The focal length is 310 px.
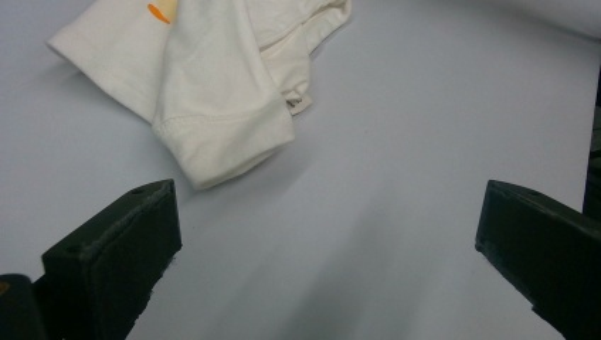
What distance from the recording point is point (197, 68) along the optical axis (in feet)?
0.549

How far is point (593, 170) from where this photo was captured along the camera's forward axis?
20.7 centimetres

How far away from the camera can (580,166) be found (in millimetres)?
208

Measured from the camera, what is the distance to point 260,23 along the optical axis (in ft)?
0.774

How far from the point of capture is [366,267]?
148 millimetres

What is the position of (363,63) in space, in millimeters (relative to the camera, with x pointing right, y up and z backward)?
(49, 83, -238)

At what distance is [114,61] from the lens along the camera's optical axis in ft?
0.588

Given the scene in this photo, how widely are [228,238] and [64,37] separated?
14.6 centimetres

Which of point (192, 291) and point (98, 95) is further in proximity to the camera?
point (98, 95)

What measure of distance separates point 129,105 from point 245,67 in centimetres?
7.2

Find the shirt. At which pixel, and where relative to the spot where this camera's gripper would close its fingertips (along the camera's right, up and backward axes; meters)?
(213, 106), offset (-0.056, 0.041, -0.049)

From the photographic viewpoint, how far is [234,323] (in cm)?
12.7

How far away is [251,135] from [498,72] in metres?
0.225

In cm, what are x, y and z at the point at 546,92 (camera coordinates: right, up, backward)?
(20.1, 6.4, -25.0)

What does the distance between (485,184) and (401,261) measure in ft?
0.264

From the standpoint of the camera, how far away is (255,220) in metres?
0.154

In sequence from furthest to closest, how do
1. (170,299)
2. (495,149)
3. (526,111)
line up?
(526,111)
(495,149)
(170,299)
